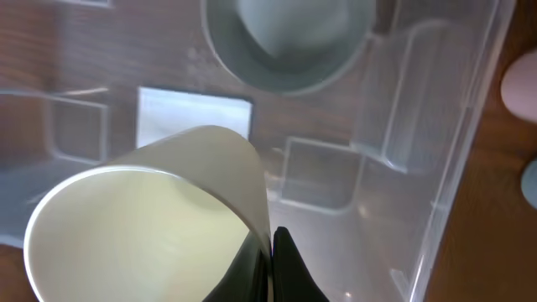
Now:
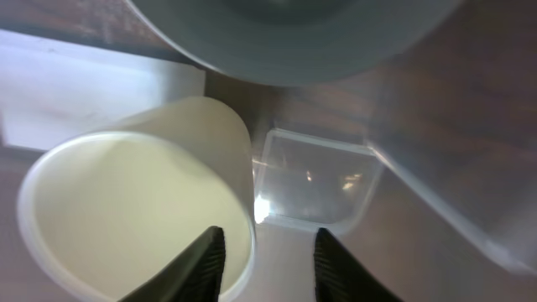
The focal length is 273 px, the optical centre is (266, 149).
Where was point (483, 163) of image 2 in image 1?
[438, 156]
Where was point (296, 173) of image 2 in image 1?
[308, 167]
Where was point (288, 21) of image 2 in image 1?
[294, 73]
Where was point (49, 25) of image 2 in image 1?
[173, 85]
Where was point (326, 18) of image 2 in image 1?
[314, 70]
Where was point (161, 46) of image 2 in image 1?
[229, 92]
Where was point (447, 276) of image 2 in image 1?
[438, 258]
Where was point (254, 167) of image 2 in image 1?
[281, 163]
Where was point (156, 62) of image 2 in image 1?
[226, 100]
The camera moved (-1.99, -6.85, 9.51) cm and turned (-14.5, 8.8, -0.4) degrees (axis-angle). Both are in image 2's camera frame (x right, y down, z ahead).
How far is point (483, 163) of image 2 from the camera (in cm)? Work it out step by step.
Same point in image 1: (438, 156)
Lens distortion: small
Without the rotation = (438, 156) rotated by (14.5, -8.8, 0.4) degrees = (388, 89)
Shift in x = 388 - 483 = -95 px
Pixels from centre = 388 - 266 = 122 px
Depth = (focal length * move right - pixels from centre * move ahead) / shift = (273 * (-1.99) - 122 * 9.51) / (-95) = (-543.27 - 1160.22) / (-95) = -1703.49 / (-95) = 17.9 cm
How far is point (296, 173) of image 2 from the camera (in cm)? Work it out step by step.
Same point in image 1: (308, 167)
Lens distortion: small
Without the rotation = (308, 167) rotated by (14.5, -8.8, 0.4) degrees = (266, 97)
Shift in y = 97 - 173 = -76 px
Pixels from centre = 97 - 149 = -52 px
Depth = (focal length * move down - pixels from centre * move ahead) / shift = (273 * (-6.85) - (-52) * 9.51) / (-76) = (-1870.05 - (-494.52)) / (-76) = -1375.53 / (-76) = 18.1 cm
